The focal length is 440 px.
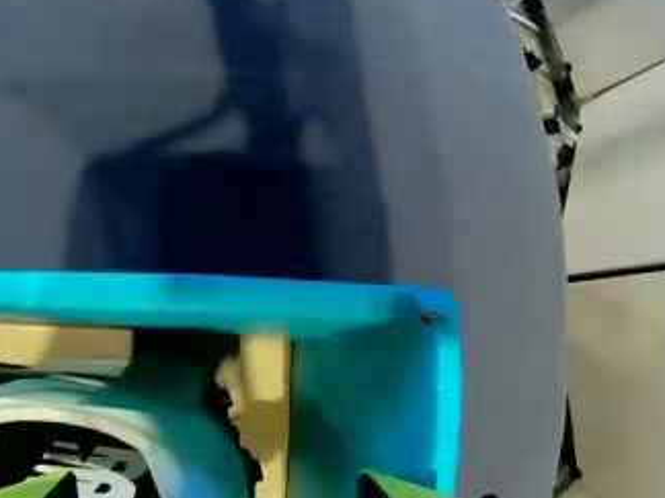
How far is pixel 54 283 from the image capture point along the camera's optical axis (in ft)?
0.256

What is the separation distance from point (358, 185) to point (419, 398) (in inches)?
7.00

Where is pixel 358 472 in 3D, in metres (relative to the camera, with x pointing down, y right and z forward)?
(0.077, 0.012, 0.139)

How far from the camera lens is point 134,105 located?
230 millimetres

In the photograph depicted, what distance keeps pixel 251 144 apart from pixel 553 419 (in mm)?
304

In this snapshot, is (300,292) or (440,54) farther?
(440,54)

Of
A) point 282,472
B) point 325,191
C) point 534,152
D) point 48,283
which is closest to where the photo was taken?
point 48,283

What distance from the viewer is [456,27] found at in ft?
1.118

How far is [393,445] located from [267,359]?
0.379 ft

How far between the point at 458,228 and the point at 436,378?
0.202m

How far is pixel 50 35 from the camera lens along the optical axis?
219 mm

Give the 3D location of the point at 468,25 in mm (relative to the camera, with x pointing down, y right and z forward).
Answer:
(-204, 136, 348)

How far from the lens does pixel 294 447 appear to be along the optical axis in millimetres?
210

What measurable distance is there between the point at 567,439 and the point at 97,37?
154.3cm

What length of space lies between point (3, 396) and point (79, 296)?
0.069 m

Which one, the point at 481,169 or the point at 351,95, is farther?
the point at 481,169

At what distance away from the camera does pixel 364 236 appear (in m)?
0.264

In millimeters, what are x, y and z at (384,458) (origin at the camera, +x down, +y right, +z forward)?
(63, 19, 124)

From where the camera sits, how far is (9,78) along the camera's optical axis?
205 mm

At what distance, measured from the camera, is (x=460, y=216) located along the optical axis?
29.4cm

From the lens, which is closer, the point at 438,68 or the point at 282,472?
the point at 282,472

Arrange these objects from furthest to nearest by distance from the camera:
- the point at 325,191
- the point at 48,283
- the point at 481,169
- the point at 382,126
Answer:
the point at 481,169 > the point at 382,126 > the point at 325,191 > the point at 48,283

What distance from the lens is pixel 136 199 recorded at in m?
0.220
